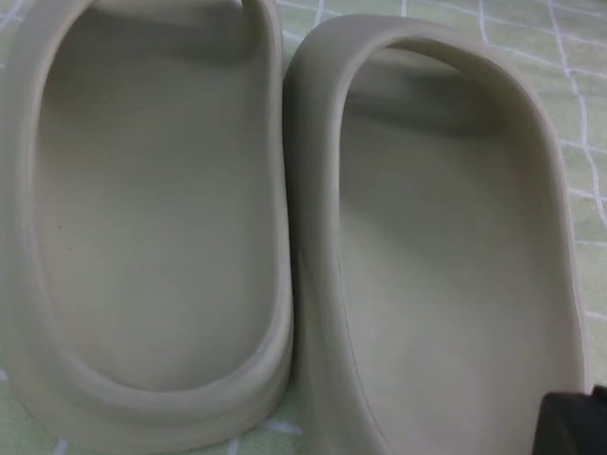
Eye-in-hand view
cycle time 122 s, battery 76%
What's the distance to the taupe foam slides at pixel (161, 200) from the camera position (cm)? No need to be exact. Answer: Estimated at 28 centimetres.
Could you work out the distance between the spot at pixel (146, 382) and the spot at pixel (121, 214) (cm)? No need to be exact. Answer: 7 centimetres or so.
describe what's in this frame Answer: Two taupe foam slides sit side by side on a pale green surface with white grid lines, with a dark object poking in at the bottom right.
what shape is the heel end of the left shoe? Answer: It's rounded, like a wide U.
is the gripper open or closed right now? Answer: Can't tell, only a bit of something black shows at the bottom right corner.
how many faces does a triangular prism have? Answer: five faces
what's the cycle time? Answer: 122 s
